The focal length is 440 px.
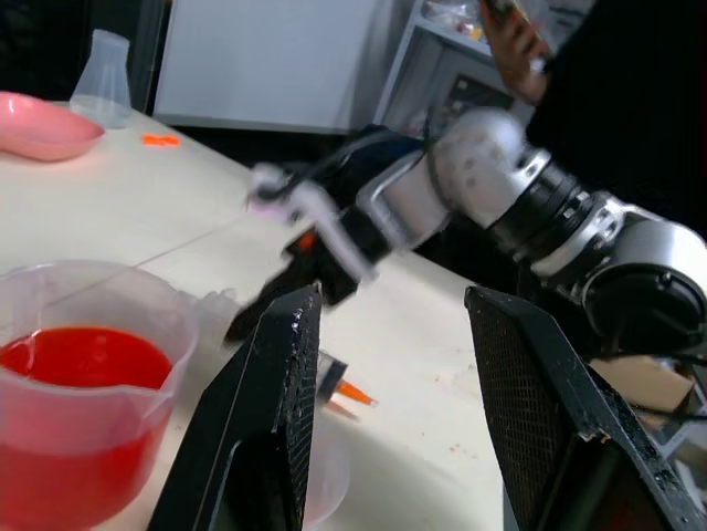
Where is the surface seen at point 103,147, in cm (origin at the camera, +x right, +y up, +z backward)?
(-36.4, 17.3, -62.3)

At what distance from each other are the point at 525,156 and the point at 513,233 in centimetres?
4.8

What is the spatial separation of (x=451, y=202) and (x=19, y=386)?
0.241 m

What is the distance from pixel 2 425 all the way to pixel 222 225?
41.0 cm

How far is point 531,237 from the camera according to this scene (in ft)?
0.889

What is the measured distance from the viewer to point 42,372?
22.8 centimetres

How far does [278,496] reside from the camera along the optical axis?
0.064 m

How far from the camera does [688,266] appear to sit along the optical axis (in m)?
0.241

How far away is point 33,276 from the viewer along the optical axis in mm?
219

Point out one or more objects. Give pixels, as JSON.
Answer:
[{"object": "person", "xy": [619, 79]}]

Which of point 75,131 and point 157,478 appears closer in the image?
point 157,478

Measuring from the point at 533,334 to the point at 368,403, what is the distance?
0.332m

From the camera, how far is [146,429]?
0.206 metres

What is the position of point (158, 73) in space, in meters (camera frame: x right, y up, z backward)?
(-0.467, 0.460, -1.023)

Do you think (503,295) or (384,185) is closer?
(503,295)

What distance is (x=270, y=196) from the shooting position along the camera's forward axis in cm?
26.9

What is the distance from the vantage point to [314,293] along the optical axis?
95 millimetres

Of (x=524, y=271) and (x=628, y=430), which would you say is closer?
(x=628, y=430)
